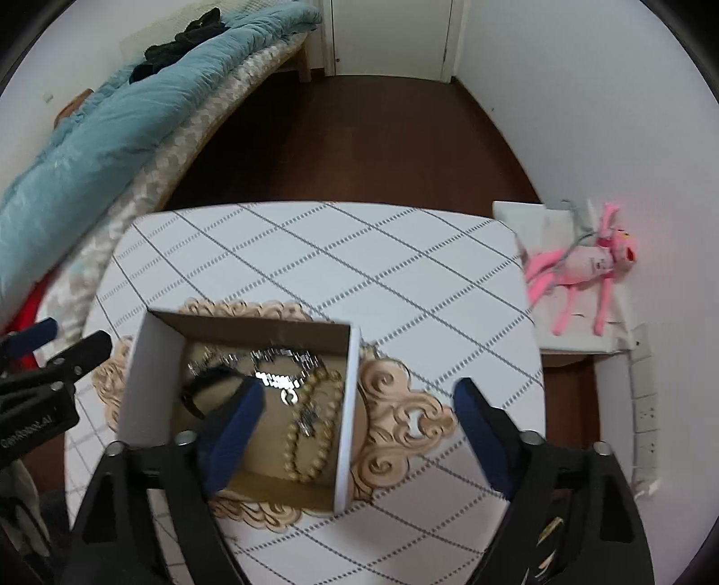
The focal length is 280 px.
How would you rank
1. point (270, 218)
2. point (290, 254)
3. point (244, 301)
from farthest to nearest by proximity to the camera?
point (270, 218) > point (290, 254) > point (244, 301)

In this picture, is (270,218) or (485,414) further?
(270,218)

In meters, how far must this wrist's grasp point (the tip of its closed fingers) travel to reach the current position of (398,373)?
0.103

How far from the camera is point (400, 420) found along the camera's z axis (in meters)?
0.208

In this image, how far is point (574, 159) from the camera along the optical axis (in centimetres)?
56.3

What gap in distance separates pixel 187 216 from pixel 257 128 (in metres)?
1.170

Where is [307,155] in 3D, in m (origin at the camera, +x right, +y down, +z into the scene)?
(-0.205, -0.624, 1.015)

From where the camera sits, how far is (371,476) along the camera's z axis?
0.621 ft

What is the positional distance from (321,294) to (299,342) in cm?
6.3

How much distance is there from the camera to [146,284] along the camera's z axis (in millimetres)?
263

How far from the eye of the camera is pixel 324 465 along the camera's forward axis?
189 mm

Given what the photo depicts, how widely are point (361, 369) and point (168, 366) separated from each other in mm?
175

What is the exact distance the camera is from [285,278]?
26.4 cm

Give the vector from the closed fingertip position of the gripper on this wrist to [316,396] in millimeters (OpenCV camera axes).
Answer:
(-34, 36, 85)

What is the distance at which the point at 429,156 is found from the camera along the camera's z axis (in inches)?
40.12

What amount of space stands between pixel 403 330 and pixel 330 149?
105.1 cm

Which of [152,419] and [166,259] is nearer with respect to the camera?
[152,419]

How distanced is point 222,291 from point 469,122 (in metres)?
1.556

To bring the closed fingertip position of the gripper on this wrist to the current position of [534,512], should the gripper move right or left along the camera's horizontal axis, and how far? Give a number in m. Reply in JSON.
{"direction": "right", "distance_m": 0.039}

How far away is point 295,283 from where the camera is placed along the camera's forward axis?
26.1 cm

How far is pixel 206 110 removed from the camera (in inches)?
19.22

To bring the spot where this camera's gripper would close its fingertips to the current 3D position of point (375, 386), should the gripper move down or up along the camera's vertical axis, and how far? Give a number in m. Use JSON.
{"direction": "down", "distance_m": 0.029}

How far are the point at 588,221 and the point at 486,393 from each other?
25.22 inches

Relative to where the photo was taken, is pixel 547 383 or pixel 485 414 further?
pixel 547 383

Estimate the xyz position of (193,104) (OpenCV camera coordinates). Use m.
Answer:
(-0.370, -0.455, 0.420)

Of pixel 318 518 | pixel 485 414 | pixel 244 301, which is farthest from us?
pixel 244 301

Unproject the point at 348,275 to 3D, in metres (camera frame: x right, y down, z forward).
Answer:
(-0.009, -0.029, 0.265)
